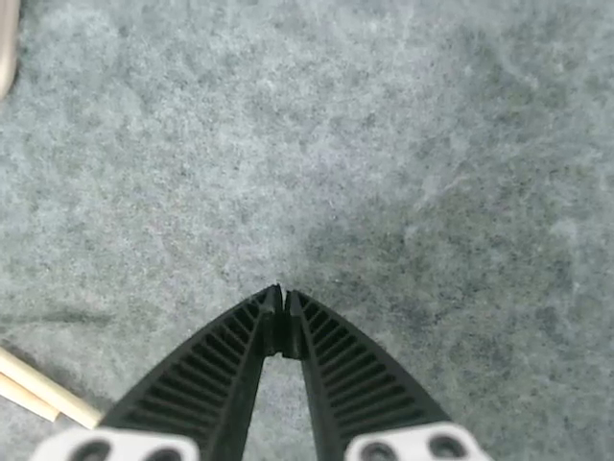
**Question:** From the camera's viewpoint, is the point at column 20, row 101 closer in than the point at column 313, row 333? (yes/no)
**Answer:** No.

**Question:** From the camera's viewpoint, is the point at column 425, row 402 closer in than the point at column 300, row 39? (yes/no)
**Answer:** Yes.

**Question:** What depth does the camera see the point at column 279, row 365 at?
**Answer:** 14.0 cm.

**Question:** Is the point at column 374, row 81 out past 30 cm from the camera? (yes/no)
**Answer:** No.

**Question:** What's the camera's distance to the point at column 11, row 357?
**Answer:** 14.7 cm.

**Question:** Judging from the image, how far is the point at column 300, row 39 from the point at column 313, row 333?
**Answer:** 10.0 cm.

